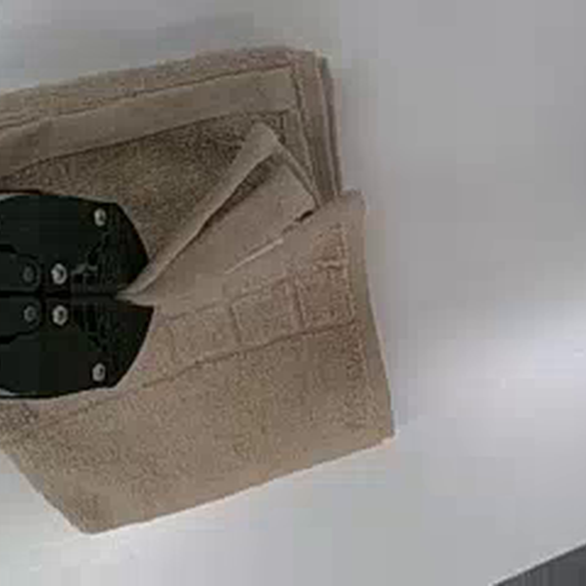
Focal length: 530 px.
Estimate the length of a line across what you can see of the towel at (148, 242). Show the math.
Physical span ≈ 22.3 cm
Edges: (118, 74), (197, 504)
Apparent span = sqrt((197 - 118)^2 + (504 - 74)^2) = 437 px
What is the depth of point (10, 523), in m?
0.292
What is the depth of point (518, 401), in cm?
35.5
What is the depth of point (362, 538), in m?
0.357
